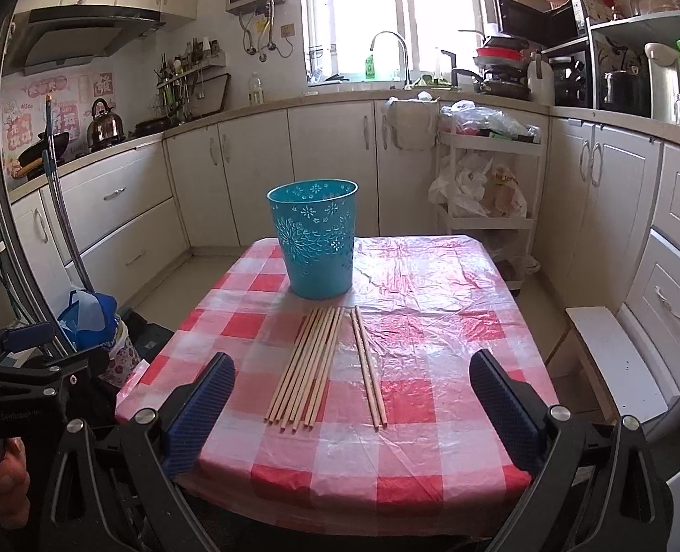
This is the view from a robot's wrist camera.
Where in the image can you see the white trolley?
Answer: (487, 195)
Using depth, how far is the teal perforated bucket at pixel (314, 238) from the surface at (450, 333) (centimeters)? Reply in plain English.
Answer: From the teal perforated bucket at pixel (314, 238) to the surface at (450, 333) it is 21.8cm.
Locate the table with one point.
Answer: (445, 289)
